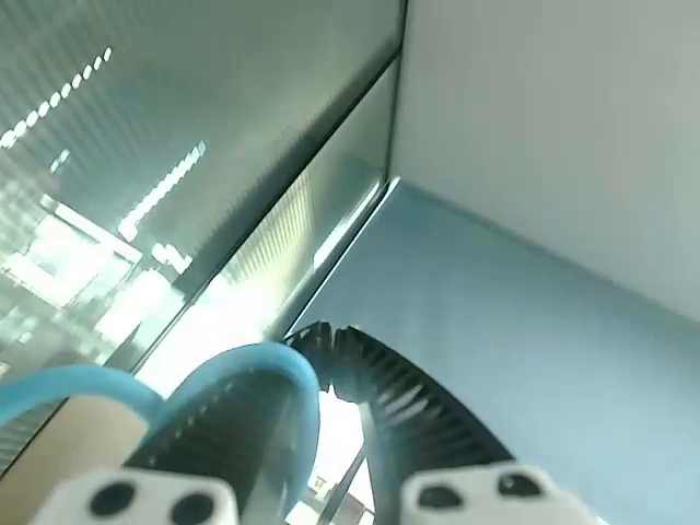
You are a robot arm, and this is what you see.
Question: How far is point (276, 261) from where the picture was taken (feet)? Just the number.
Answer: 6.9

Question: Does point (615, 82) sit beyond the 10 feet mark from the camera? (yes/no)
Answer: No.

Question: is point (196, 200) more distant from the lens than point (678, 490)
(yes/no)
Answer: No.

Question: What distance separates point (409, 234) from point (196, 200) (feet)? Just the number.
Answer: 6.0

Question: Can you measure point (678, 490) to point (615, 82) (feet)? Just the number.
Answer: 6.4

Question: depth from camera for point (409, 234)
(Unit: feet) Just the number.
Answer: 10.1

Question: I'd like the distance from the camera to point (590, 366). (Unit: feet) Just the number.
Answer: 8.8

